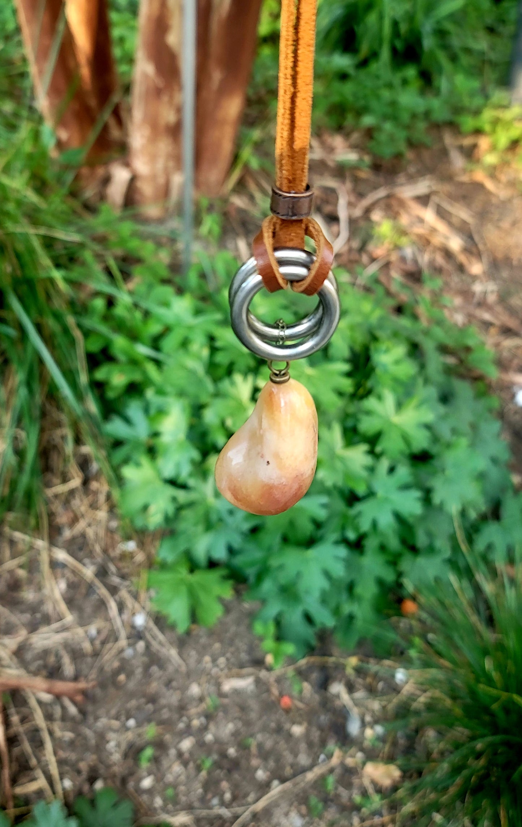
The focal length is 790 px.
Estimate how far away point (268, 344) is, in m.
0.21
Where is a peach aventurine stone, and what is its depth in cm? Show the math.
Location: (271, 452)
Endpoints: (246, 509), (300, 382)
Size in pixels = √((300 - 246)² + (509 - 382)²) = 138 px
True size ≈ 4.0 cm
Depth = focal length × true size / size in pixels = 790 × 4.0 / 138 = 22.9 cm
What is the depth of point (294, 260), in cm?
20.2
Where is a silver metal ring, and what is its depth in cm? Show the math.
Location: (298, 331)
Endpoints: (229, 290), (334, 330)
Size in pixels = √((334 - 229)² + (330 - 290)²) = 112 px
True size ≈ 2.9 cm
Depth = focal length × true size / size in pixels = 790 × 2.9 / 112 = 20.5 cm
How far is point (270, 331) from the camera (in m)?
0.21
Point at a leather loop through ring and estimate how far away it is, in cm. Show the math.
Location: (273, 265)
Endpoints: (252, 247), (331, 268)
Size in pixels = √((331 - 252)² + (268 - 247)²) = 82 px
True size ≈ 2.1 cm
Depth = focal length × true size / size in pixels = 790 × 2.1 / 82 = 20.2 cm
